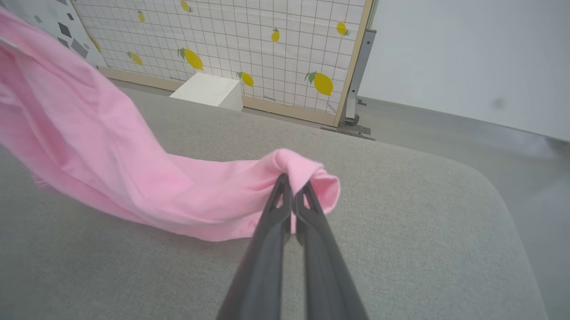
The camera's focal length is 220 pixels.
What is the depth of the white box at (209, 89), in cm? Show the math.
Actual size: about 25.5 cm
Edges: (182, 84), (241, 96)
Size in the image = sqrt((241 - 182)^2 + (96 - 84)^2) = 60 px
Distance from the camera = focal length * actual size / size in the image = 220 * 25.5 / 60 = 93.5 cm
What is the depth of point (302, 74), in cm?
87.2
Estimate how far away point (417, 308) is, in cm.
25.8
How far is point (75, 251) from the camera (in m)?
0.28
